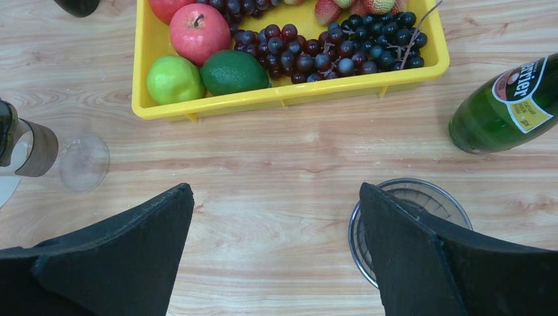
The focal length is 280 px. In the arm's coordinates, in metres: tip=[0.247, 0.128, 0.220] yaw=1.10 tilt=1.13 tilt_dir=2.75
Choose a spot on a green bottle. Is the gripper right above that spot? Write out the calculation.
Green bottle: at (506, 114)
Spot straight below the gripper: (300, 211)
Gap right in the image ≈ 0.189 m
Gap up in the image ≈ 0.074 m
Image right, in the arm's axes = (cos(yaw), sin(yaw)) = (cos(1.10), sin(1.10)) = (0.454, 0.891)
Image up, in the arm's axes = (-sin(yaw), cos(yaw)) = (-0.891, 0.454)
Move = gap right × image right + gap up × image up = 0.189 × (0.454, 0.891) + 0.074 × (-0.891, 0.454) = (0.020, 0.202) m
Goal = tip + move = (0.247, 0.128) + (0.020, 0.202) = (0.267, 0.330) m
Distance to move = √(0.020² + 0.202²) = 0.203 m
Lined up (within 0.02 m)? 0.203 ≥ 0.02, so no
